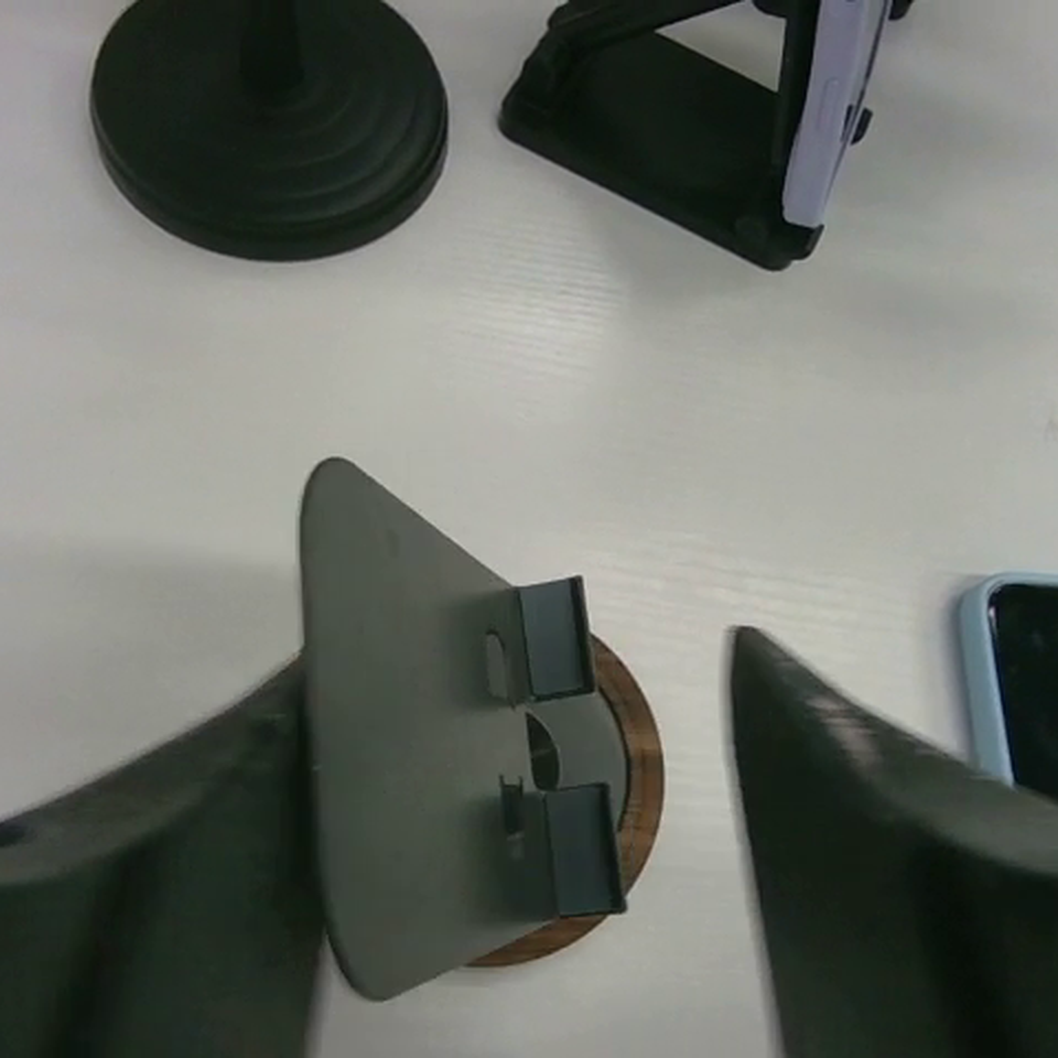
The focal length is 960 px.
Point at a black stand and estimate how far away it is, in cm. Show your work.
Position in the image: (265, 100)
Edge pixels: (95, 130), (446, 130)
Size in pixels = 446 - 95 = 351 px
Physical size ≈ 10.7 cm
Depth = focal length · physical size / size in pixels = 960 · 10.7 / 351 = 29.3 cm
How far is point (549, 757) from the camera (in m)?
0.247
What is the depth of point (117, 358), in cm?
27.6
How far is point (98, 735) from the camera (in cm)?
24.0
